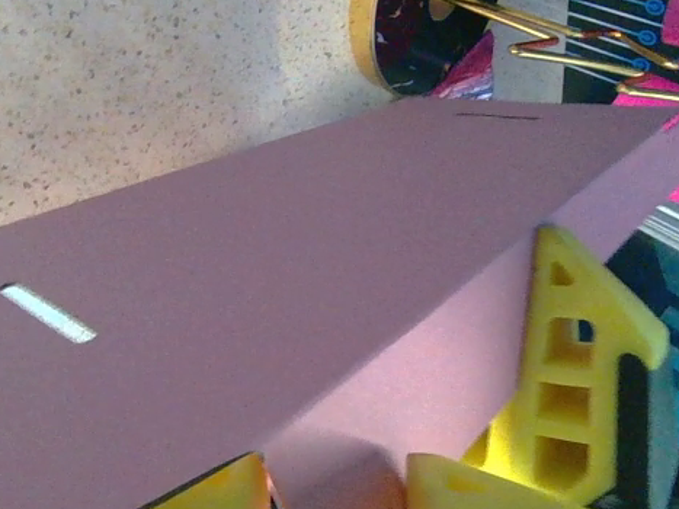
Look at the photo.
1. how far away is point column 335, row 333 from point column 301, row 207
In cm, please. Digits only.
7.3
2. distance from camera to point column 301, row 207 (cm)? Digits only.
16.3
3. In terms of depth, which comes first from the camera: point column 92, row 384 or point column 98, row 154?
point column 92, row 384
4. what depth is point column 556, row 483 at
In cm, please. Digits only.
10.8
